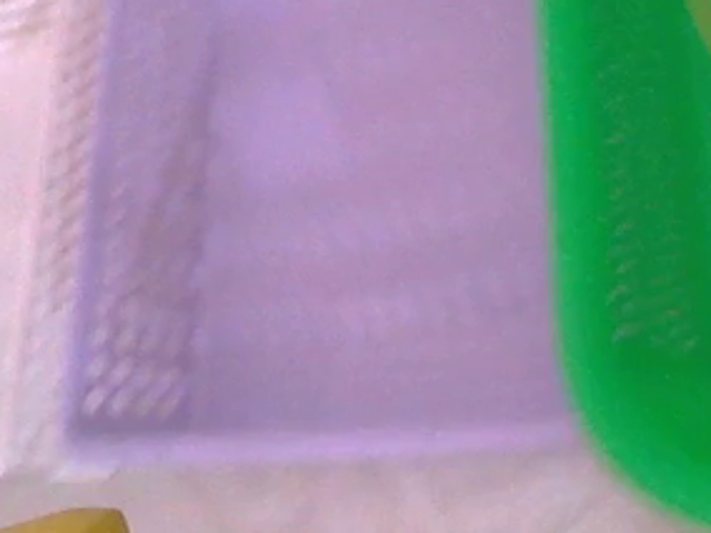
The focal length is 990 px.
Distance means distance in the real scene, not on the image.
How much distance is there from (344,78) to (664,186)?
0.202 metres

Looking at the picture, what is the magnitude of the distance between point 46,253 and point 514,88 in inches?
9.50

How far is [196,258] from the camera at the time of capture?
53.7cm

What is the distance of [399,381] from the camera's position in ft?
1.521

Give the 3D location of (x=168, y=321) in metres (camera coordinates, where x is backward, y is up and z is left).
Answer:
(-0.514, -0.027, 0.092)

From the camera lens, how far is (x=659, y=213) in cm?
37.1

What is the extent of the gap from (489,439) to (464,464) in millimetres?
96

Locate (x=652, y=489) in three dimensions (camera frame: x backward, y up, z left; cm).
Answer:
(-30.2, -6.9, -9.2)

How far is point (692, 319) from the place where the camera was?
1.233 ft

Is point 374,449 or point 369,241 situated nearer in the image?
point 374,449

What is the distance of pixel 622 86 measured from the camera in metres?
0.366

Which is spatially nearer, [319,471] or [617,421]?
[617,421]

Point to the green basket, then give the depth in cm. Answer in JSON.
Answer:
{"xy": [622, 211], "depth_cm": 34.8}

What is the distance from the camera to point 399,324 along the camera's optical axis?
1.543ft

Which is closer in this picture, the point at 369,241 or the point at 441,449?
the point at 441,449

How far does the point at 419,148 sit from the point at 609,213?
16.0 cm

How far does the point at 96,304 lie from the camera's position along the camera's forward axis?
47.6 cm

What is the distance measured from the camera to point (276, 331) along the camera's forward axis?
0.506 metres
